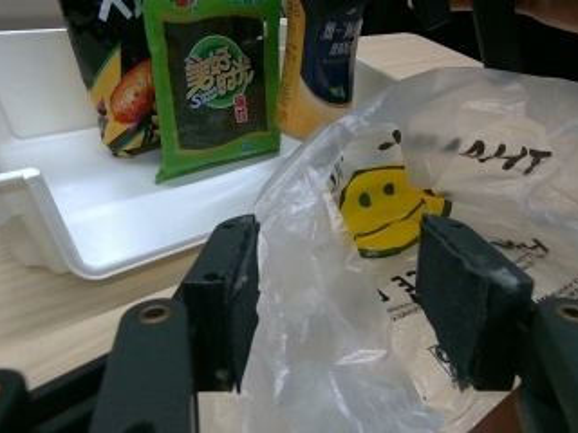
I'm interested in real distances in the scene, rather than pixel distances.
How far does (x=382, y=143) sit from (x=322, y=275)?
0.422 feet

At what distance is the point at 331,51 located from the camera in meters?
0.235

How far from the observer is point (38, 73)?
31.6 cm

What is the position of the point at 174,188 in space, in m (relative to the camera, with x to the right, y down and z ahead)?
(-0.087, -0.021, 0.304)

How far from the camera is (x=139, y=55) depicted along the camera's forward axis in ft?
0.897

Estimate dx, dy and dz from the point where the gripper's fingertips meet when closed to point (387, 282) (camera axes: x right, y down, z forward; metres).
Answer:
(0.051, 0.036, 0.144)

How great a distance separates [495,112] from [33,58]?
33.9cm

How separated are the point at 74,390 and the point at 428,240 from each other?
0.078 meters

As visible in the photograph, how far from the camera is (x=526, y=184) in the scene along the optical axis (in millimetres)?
263

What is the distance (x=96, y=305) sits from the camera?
22.2 centimetres

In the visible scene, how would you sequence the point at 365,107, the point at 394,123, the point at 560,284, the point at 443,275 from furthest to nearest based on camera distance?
the point at 560,284 > the point at 394,123 > the point at 365,107 > the point at 443,275

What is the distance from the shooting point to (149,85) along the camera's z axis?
28.6 centimetres

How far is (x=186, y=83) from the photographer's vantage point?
278mm

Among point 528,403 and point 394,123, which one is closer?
point 528,403

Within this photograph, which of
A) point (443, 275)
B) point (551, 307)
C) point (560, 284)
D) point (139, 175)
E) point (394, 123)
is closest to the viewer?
point (551, 307)

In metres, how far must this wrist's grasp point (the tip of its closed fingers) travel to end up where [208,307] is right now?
0.051

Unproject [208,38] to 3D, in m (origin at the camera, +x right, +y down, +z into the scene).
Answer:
(-0.056, -0.125, 0.277)

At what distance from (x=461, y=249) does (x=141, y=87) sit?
0.879 feet

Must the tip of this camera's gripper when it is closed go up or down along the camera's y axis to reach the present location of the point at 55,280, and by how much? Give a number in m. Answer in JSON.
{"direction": "down", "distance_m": 0.029}

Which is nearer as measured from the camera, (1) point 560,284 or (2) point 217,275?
(2) point 217,275

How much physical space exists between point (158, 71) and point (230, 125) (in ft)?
0.225

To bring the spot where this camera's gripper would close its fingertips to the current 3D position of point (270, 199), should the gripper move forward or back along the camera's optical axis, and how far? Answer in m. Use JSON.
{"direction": "forward", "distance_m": 0.040}

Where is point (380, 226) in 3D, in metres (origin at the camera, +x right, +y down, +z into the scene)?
(0.069, 0.007, 0.291)

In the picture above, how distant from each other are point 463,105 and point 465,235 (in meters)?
0.173

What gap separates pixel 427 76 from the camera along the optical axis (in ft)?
0.684

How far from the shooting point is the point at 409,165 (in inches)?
10.49

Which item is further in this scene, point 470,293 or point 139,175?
point 139,175
